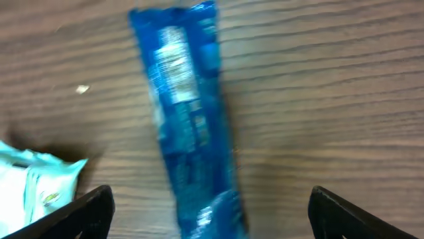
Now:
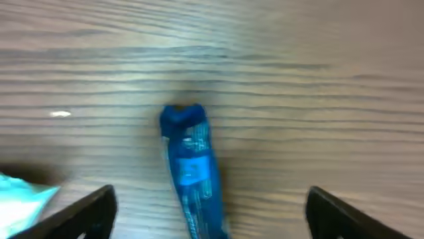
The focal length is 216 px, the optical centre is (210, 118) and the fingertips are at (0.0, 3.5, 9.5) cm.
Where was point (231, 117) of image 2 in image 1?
[258, 66]
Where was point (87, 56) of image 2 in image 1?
[97, 26]
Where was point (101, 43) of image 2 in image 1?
[108, 9]
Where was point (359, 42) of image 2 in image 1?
out of view
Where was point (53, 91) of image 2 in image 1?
[71, 68]
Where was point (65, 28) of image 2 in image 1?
[72, 2]
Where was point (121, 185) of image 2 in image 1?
[149, 158]
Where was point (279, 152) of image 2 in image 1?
[323, 99]
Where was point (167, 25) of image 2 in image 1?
out of view
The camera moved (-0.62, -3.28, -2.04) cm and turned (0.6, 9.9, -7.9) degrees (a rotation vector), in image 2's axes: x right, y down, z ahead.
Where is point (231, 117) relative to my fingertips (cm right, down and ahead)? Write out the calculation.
Match in image 1: (258, 66)
Lens distortion: small
With the camera's turn undone = (258, 66) rotated by (-0.6, -9.9, 7.9) degrees = (226, 74)
Shift in y = 74 - 117 = -43 px
Pixels from centre = 74 - 118 = -44 px
Depth = (focal length * move down - pixels from centre * move ahead) / shift = (216 * (-3.28) - (-44) * (-2.04)) / (-43) = (-708.48 - 89.76) / (-43) = -798.24 / (-43) = 18.6 cm
Right of the camera = (x - centre x) * depth / focal length = (231 - 210) * 18.6 / 216 = 1.8 cm
Down from the camera = (y - centre y) * depth / focal length = (117 - 118) * 18.6 / 216 = -0.1 cm
From the fingertips = (right, down, depth) - fingertips = (1.8, -0.1, 18.6) - (0.0, 3.5, 9.5) = (1.8, -3.6, 9.1) cm
Between the fingers? no
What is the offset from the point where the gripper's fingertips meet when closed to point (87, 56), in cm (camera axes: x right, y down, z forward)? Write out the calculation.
Match in image 1: (97, 26)
Lens distortion: small
With the camera's turn undone = (97, 26) rotated by (-0.6, -9.9, 7.9) degrees = (61, 0)
Shift in y = 0 - 56 = -56 px
Pixels from centre = 0 - 118 = -118 px
Depth = (focal length * move down - pixels from centre * move ahead) / shift = (216 * (-3.28) - (-118) * (-2.04)) / (-56) = (-708.48 - 240.72) / (-56) = -949.2 / (-56) = 16.9 cm
Right of the camera = (x - centre x) * depth / focal length = (87 - 210) * 16.9 / 216 = -9.6 cm
Down from the camera = (y - centre y) * depth / focal length = (56 - 118) * 16.9 / 216 = -4.9 cm
From the fingertips = (right, down, depth) - fingertips = (-9.6, -4.9, 16.9) - (0.0, 3.5, 9.5) = (-9.6, -8.4, 7.4) cm
Between the fingers? no
